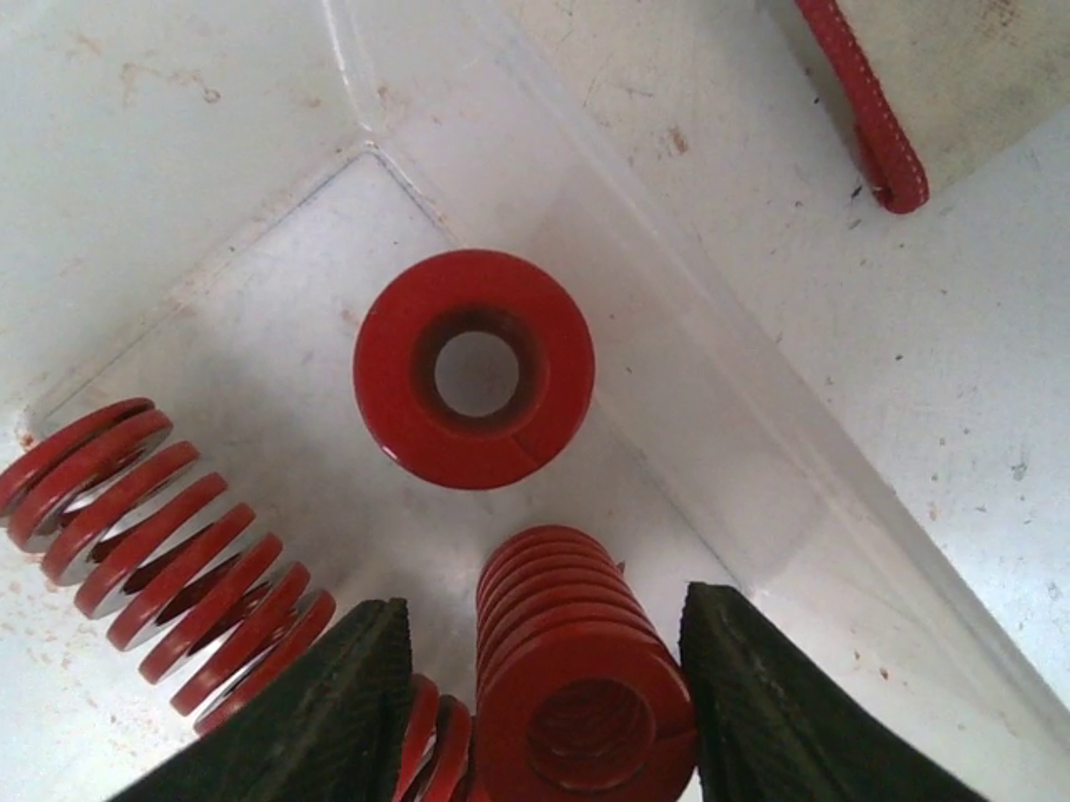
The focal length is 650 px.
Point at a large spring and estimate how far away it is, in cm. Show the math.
Position in the image: (188, 583)
Opposite edges: (92, 618), (223, 498)
Apparent size = sqrt((223 - 92)^2 + (618 - 498)^2) = 178 px
Physical size: about 3.1 cm
Distance from the camera = focal length * physical size / apparent size = 650 * 3.1 / 178 = 11.3 cm
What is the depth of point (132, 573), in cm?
10.2
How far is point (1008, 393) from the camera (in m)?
0.144
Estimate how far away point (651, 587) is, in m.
0.137
